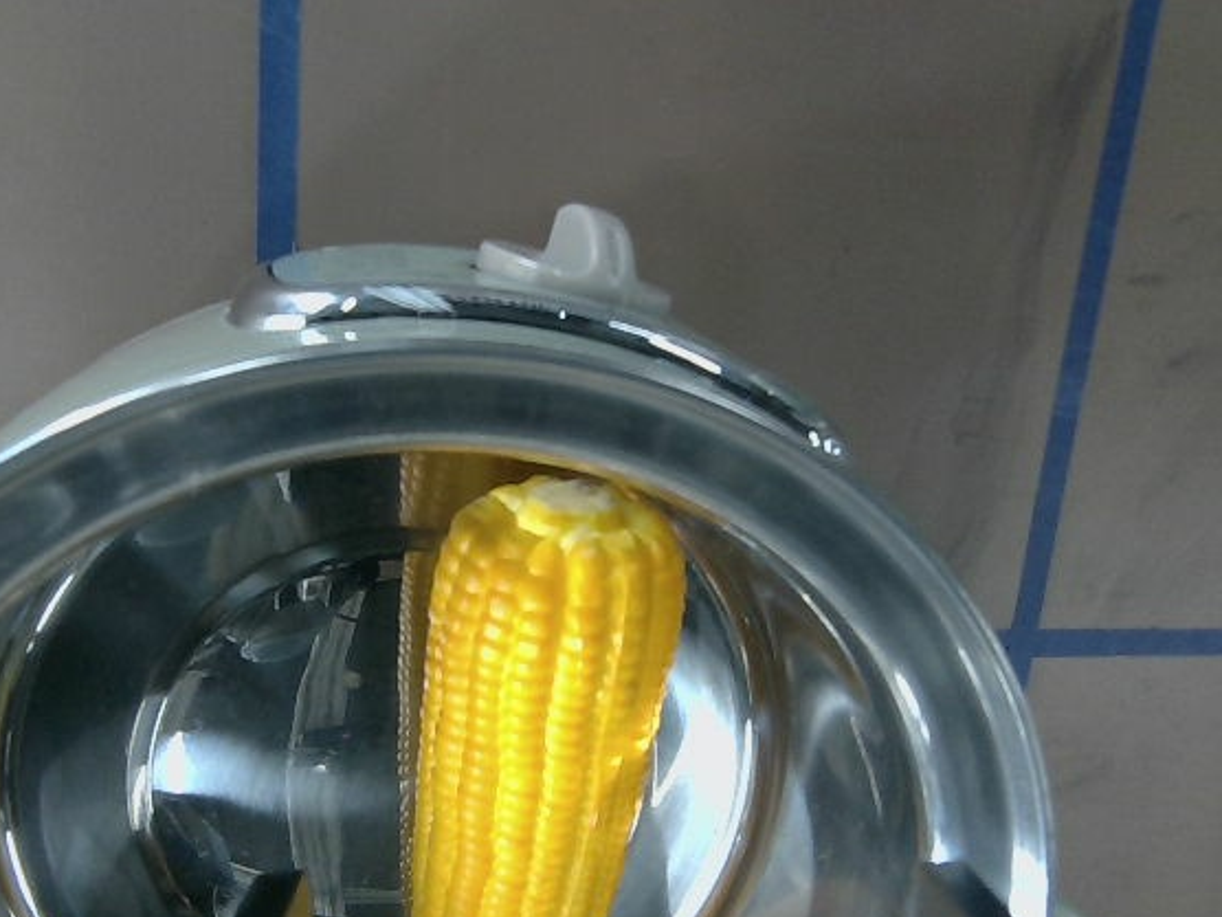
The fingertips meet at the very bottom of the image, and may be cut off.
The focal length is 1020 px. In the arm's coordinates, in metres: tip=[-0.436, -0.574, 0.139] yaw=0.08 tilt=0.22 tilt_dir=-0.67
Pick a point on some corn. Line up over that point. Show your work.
Corn: at (559, 572)
Where the gripper would land: (553, 766)
Gap right in the image ≈ 0.000 m
Gap up in the image ≈ 0.041 m
Image right, in the arm's axes = (cos(yaw), sin(yaw)) = (cos(0.08), sin(0.08)) = (0.997, 0.080)
Image up, in the arm's axes = (-sin(yaw), cos(yaw)) = (-0.080, 0.997)
Move = gap right × image right + gap up × image up = 0.000 × (0.997, 0.080) + 0.041 × (-0.080, 0.997) = (-0.003, 0.041) m
New position = tip + move = (-0.436, -0.574) + (-0.003, 0.041) = (-0.439, -0.533) m
Distance to move = √((-0.003)² + 0.041²) = 0.041 m
Already lined up (within 0.02 m)? 0.041 ≥ 0.02, so no
